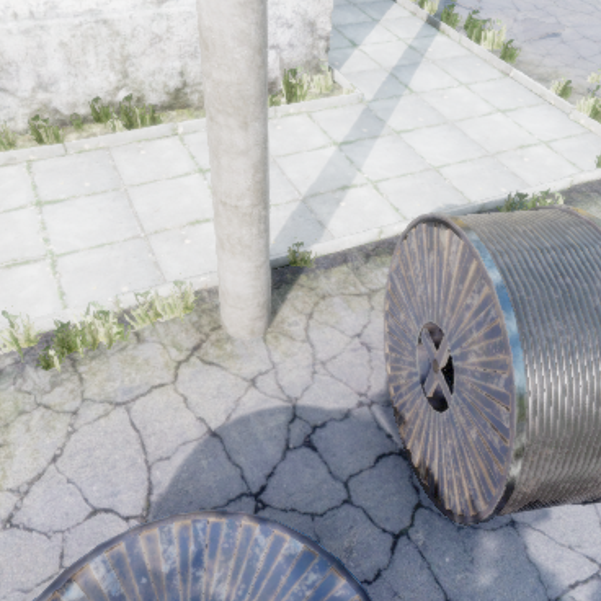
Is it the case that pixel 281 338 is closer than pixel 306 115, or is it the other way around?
pixel 281 338

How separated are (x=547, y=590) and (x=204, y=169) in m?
5.99

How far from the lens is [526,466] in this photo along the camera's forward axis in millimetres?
2714

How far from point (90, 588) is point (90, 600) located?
0.19 feet

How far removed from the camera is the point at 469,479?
3.15 metres

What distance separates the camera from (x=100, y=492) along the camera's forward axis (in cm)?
392

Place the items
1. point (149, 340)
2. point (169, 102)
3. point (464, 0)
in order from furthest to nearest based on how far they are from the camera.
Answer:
point (464, 0)
point (169, 102)
point (149, 340)

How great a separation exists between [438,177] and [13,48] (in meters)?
5.60

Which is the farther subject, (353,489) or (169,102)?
(169,102)

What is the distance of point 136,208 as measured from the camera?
21.0 feet

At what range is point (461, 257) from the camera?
122 inches

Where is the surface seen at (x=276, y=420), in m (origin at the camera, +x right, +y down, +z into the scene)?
(-0.20, 1.05, 4.44)

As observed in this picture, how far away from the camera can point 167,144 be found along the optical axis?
745 cm

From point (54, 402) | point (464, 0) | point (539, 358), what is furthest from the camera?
point (464, 0)

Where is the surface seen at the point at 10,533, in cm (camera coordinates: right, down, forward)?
(-209, 169, 368)

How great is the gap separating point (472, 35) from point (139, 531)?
10.9 meters

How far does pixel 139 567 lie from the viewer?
2.74 m

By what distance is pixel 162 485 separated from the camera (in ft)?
13.1

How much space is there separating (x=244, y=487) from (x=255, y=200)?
2.21 meters

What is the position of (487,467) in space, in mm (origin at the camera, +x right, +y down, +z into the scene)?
(1082, 977, 2940)

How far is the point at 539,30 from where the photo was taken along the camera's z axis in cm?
1103

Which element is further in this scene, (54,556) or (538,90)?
(538,90)

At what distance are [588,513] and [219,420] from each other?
10.1 ft
